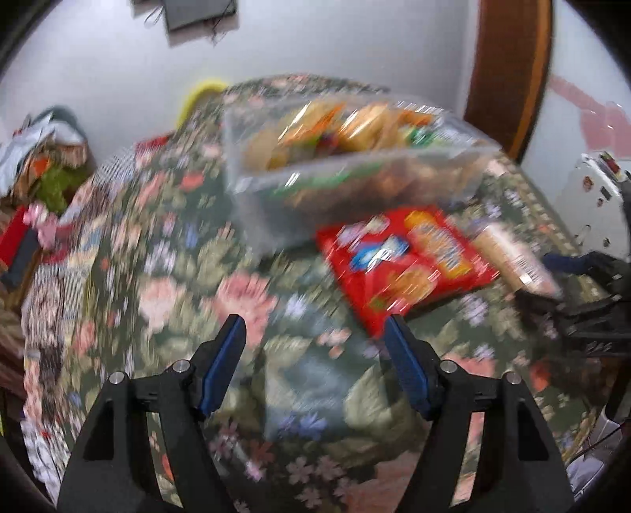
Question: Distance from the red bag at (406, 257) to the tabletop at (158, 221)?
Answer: ~23 cm.

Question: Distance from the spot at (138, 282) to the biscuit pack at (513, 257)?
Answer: ~31 cm.

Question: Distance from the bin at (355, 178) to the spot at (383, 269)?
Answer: ~6 cm.

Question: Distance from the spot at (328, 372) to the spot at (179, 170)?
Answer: ~29 cm.

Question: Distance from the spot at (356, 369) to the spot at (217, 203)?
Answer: ~20 cm.

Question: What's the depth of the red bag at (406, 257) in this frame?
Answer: ~15 cm.

